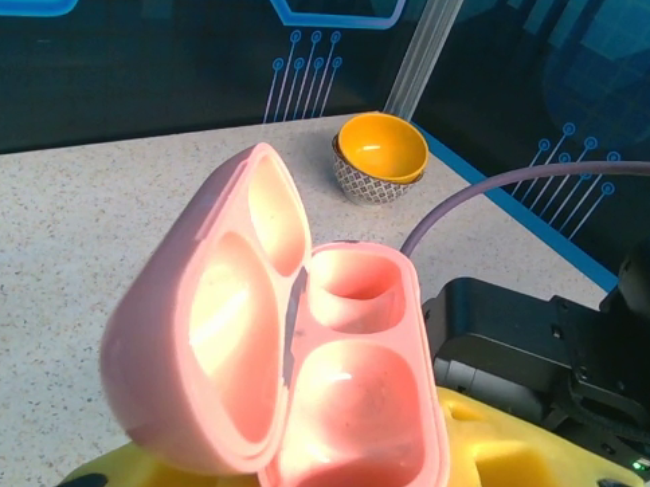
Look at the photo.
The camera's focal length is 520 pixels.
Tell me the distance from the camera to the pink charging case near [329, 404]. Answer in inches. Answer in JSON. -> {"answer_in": 2.7}
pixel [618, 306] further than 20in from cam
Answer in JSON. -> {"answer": false}
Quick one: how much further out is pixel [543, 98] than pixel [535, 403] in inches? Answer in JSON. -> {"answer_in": 20.8}
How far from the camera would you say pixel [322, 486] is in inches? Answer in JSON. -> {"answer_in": 2.5}
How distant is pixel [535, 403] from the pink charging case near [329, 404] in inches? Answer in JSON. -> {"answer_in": 6.8}
